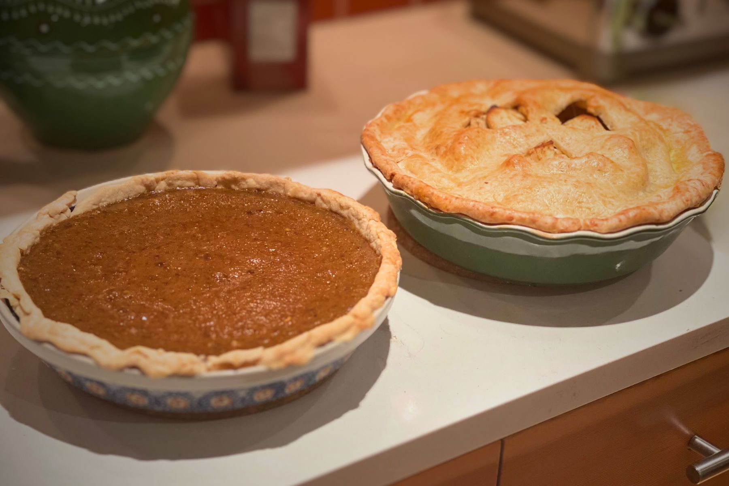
What depth does the camera see the golden brown crust at (542, 156) at?
Around 0.784m
Checking: how far is the green ceramic pie dish at (531, 243) from my camera right now?
Around 0.719m
i need the depth for the smooth pumpkin filling at (200, 269)
Around 0.709m
How long is the golden brown crust at (542, 156) in actual size?
Around 0.269m
Can you estimate how long the smooth pumpkin filling at (200, 269) is?
Around 0.236m
